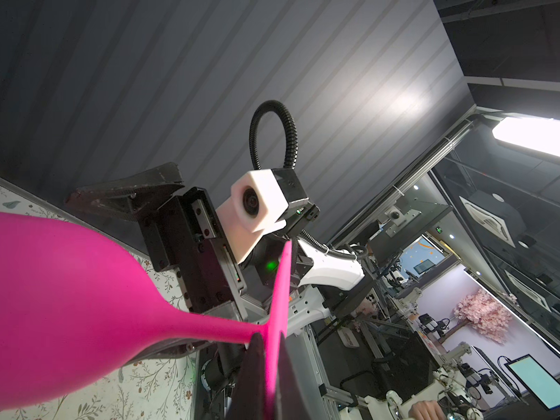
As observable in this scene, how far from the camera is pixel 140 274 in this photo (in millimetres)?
103

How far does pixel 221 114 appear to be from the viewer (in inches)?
22.72

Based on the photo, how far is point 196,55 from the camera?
0.51m

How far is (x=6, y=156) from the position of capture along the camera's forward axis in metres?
0.52

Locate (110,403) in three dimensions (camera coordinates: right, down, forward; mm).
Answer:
(-293, 312, 387)

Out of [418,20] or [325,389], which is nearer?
[418,20]

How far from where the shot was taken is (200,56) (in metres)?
0.51

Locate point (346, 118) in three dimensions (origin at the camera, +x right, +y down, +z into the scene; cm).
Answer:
(17.7, -23.2, 65.0)

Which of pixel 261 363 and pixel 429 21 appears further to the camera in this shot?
pixel 429 21

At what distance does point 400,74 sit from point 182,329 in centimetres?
73.5

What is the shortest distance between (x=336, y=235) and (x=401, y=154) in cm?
31.3

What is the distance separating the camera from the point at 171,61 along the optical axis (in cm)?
50.6

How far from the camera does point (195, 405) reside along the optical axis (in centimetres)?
48.8

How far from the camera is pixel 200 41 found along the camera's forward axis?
501 millimetres

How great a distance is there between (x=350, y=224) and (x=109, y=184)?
76.2 centimetres

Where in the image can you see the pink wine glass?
[38,298]

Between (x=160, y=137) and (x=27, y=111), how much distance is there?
0.915ft

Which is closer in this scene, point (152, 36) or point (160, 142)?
point (152, 36)
